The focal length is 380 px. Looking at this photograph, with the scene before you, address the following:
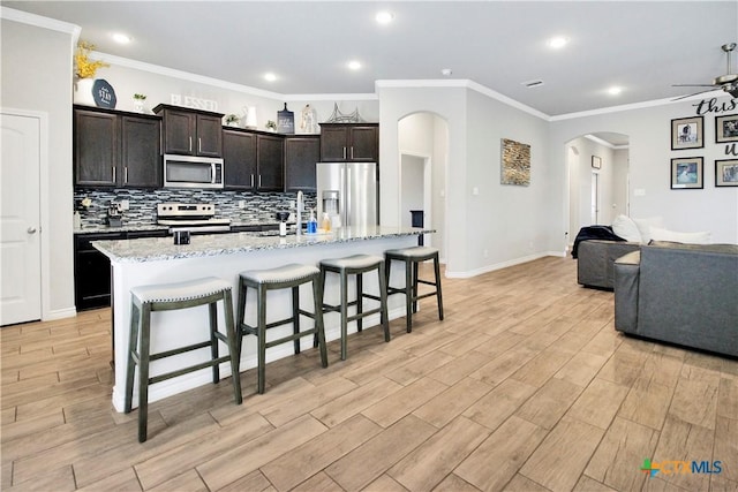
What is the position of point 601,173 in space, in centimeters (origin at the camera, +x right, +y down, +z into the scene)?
(649, -203, 1073)

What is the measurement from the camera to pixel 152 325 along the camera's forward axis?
86.4 inches

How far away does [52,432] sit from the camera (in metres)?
1.90

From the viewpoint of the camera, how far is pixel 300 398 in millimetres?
2230

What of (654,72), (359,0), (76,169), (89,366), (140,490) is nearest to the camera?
(140,490)

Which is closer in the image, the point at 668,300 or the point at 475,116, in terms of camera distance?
the point at 668,300

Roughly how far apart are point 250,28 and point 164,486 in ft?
13.1

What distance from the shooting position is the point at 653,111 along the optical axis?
667 cm

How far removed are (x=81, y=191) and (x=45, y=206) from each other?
2.35 feet

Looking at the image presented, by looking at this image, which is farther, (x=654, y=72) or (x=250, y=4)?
(x=654, y=72)

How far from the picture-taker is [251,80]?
5.46 meters

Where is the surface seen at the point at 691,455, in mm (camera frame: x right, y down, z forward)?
(1435, 934, 1711)

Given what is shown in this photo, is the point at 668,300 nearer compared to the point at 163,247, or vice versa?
the point at 163,247

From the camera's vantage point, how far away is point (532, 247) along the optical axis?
7504 millimetres

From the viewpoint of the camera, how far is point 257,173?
5621 millimetres

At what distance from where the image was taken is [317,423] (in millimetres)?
1967

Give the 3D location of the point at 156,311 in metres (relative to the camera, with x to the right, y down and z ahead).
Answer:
(-1.13, 0.35, 2.03)

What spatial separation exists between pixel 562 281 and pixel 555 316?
188 cm

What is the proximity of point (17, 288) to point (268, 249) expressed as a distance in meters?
2.93

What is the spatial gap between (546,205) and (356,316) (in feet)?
21.0

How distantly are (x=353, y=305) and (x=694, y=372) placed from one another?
248 centimetres

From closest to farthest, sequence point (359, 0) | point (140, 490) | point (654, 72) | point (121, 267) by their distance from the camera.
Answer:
point (140, 490) → point (121, 267) → point (359, 0) → point (654, 72)

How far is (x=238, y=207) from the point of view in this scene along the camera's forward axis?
5719 mm
